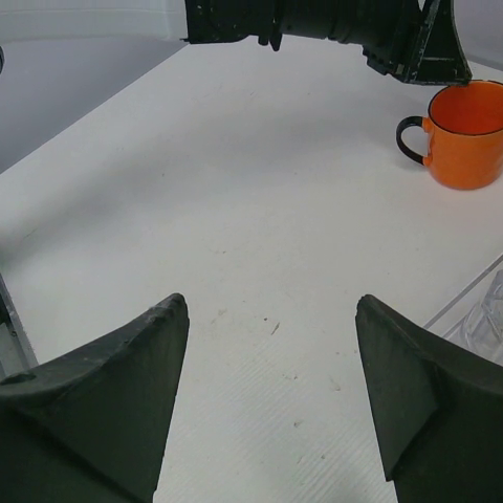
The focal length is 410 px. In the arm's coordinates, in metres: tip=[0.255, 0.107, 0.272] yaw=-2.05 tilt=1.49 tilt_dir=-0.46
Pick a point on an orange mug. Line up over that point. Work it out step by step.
Orange mug: at (471, 123)
Going straight down, the gripper lands at: (348, 437)
Error right in the picture ≈ 0.174 m
Error up in the picture ≈ 0.314 m
Picture right, in the arm's axes = (cos(yaw), sin(yaw)) = (cos(-2.05), sin(-2.05)) = (-0.461, -0.887)
Picture up, in the arm's axes = (-sin(yaw), cos(yaw)) = (0.887, -0.461)
Move = error right × picture right + error up × picture up = 0.174 × (-0.461, -0.887) + 0.314 × (0.887, -0.461) = (0.198, -0.299) m
Target = tip + move = (0.255, 0.107) + (0.198, -0.299) = (0.453, -0.192) m
Length of the move = √(0.198² + (-0.299)²) = 0.359 m
Lined up before the move (within 0.02 m)? 0.359 ≥ 0.02, so no
